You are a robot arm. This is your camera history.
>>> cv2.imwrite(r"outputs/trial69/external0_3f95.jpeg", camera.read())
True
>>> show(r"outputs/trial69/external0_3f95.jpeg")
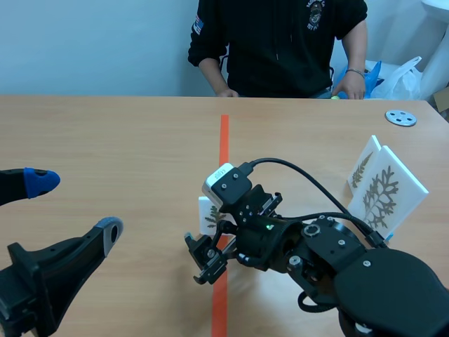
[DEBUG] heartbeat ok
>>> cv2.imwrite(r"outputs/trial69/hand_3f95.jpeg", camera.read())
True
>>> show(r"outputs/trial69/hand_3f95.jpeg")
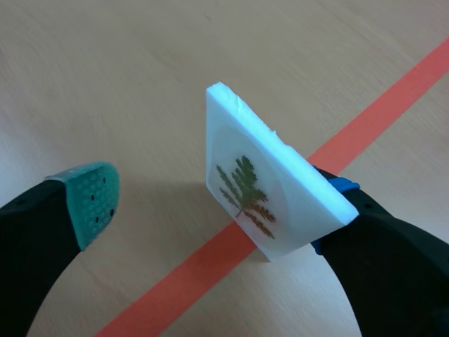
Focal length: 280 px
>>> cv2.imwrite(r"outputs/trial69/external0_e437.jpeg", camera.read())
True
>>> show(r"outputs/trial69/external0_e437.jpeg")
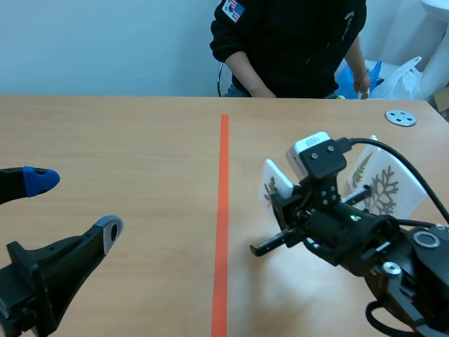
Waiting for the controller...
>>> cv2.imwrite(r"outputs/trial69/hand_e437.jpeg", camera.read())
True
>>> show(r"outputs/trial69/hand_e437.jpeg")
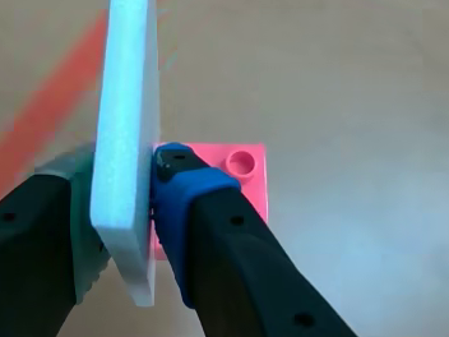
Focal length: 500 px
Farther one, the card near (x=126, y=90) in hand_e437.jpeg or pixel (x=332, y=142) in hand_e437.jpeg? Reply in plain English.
From the camera's viewpoint, the farther of the card near (x=126, y=90) in hand_e437.jpeg and pixel (x=332, y=142) in hand_e437.jpeg is pixel (x=332, y=142) in hand_e437.jpeg.
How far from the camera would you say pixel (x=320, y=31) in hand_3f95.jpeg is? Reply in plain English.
Pixel (x=320, y=31) in hand_3f95.jpeg is at a depth of 227 mm.
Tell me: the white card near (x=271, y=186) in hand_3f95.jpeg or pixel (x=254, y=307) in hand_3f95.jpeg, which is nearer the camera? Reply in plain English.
Of the white card near (x=271, y=186) in hand_3f95.jpeg and pixel (x=254, y=307) in hand_3f95.jpeg, the shallower in depth is the white card near (x=271, y=186) in hand_3f95.jpeg.
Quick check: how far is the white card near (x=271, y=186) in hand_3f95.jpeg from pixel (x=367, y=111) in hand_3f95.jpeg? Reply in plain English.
The distance separating the white card near (x=271, y=186) in hand_3f95.jpeg and pixel (x=367, y=111) in hand_3f95.jpeg is roughly 148 mm.
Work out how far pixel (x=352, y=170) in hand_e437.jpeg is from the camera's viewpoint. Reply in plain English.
The distance between the lens and pixel (x=352, y=170) in hand_e437.jpeg is 249 mm.
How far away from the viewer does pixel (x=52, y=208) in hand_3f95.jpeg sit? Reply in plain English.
Measured from the camera, pixel (x=52, y=208) in hand_3f95.jpeg is 91 mm away.
